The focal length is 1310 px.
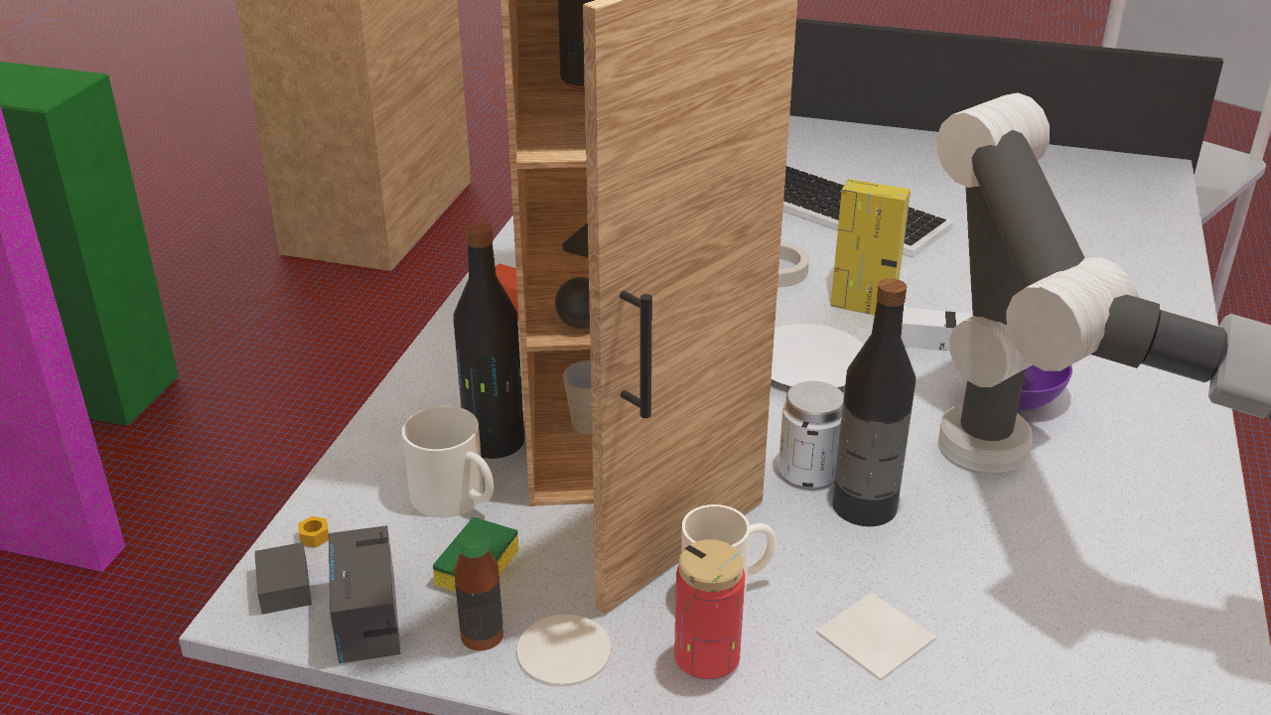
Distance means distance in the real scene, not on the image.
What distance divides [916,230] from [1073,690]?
3.113 ft

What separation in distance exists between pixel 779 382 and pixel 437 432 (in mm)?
465

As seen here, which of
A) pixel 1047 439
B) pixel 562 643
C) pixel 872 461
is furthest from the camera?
pixel 1047 439

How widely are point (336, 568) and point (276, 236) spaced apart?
226.5 cm

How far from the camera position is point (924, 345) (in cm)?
182.7

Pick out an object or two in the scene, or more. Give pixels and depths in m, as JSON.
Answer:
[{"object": "bottle", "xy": [478, 592], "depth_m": 1.307}, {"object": "box", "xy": [868, 242], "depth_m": 1.847}]

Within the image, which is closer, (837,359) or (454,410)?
(454,410)

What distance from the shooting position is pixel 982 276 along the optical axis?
149.9 centimetres

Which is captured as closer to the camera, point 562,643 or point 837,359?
point 562,643

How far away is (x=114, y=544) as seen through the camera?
248.3 centimetres

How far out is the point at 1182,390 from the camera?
1.745m

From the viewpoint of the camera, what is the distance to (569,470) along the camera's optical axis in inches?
62.66

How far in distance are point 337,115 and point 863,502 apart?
2.111m

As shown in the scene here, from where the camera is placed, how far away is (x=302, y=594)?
54.97 inches

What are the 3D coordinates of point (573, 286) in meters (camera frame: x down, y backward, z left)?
(-0.077, -1.422, 0.067)

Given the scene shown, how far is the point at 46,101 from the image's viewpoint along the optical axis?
2.480 metres

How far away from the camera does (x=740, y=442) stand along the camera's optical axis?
1.457 metres

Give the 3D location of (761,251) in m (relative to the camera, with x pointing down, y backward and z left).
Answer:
(-0.108, -1.337, -0.128)
